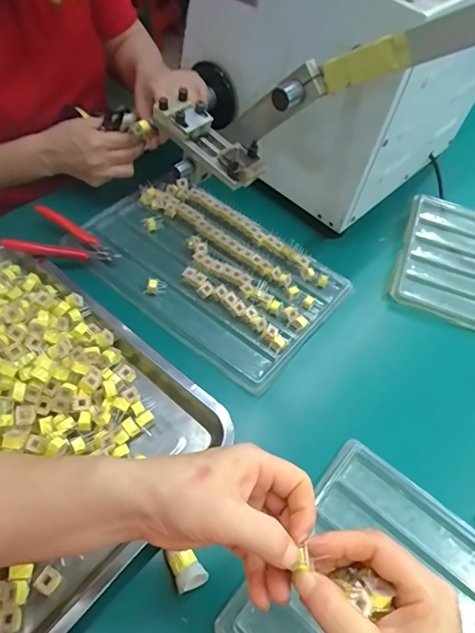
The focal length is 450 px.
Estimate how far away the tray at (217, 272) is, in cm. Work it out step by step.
Edges: (115, 202), (304, 343)
Physical span ≈ 30.6 cm
Span in pixels = √((304 − 115)² + (343 − 202)²) = 236 px
Depth = focal length × physical span / span in pixels = 450 × 30.6 / 236 = 58.3 cm
